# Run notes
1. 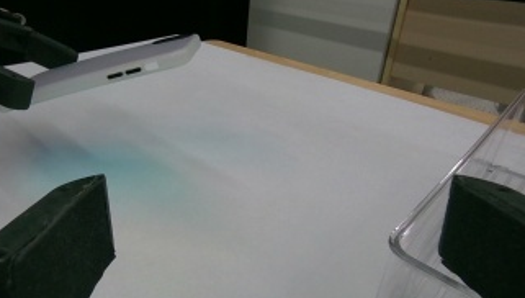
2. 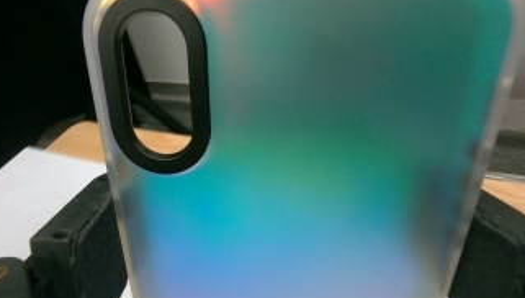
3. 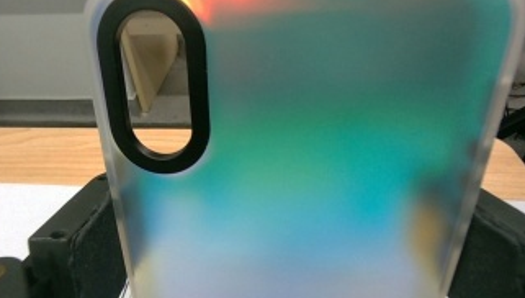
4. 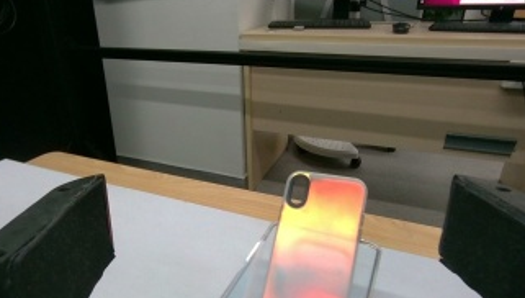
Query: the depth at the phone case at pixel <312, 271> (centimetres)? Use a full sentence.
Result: Seen from the camera, the phone case at pixel <312, 271> lies at a depth of 29.0 cm.
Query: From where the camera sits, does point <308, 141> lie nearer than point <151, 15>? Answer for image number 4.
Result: no
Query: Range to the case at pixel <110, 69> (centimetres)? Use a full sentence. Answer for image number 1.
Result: The distance between the camera and the case at pixel <110, 69> comes out to 23.1 cm.
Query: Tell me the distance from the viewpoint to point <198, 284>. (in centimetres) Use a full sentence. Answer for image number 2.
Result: The z-distance from the camera to point <198, 284> is 7.8 cm.
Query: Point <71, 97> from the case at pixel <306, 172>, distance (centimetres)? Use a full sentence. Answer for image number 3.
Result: A straight line from point <71, 97> to the case at pixel <306, 172> would be 156.0 cm long.
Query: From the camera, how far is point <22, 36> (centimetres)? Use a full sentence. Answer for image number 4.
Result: Seen from the camera, point <22, 36> lies at a depth of 137.0 cm.
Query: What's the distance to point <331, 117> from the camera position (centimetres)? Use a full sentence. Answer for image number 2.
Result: Seen from the camera, point <331, 117> lies at a depth of 6.3 cm.
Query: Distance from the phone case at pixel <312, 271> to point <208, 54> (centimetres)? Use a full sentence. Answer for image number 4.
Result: The distance from point <208, 54> to the phone case at pixel <312, 271> is 104.1 cm.
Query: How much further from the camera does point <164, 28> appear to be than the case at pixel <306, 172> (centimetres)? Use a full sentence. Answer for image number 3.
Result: Point <164, 28> is farther from the camera than the case at pixel <306, 172> by 120.8 cm.
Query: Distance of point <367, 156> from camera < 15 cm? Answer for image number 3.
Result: yes
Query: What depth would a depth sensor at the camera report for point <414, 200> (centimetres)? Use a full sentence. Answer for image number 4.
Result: Relative to the camera, point <414, 200> sits at a depth of 167.9 cm.
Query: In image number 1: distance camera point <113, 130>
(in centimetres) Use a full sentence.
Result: As far as I can tell, point <113, 130> is 34.7 cm from the camera.
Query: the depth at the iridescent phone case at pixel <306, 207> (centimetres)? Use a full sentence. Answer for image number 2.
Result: The iridescent phone case at pixel <306, 207> sits 7.1 cm from the camera.
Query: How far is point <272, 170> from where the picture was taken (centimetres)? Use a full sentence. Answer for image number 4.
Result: As far as I can tell, point <272, 170> is 196.3 cm from the camera.
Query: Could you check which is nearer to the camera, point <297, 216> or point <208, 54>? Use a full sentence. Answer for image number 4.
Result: Between point <297, 216> and point <208, 54>, the one that comes first in depth is point <297, 216>.
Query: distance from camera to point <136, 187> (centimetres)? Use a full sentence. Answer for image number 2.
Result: Along the camera's viewing axis, point <136, 187> is 6.9 cm out.
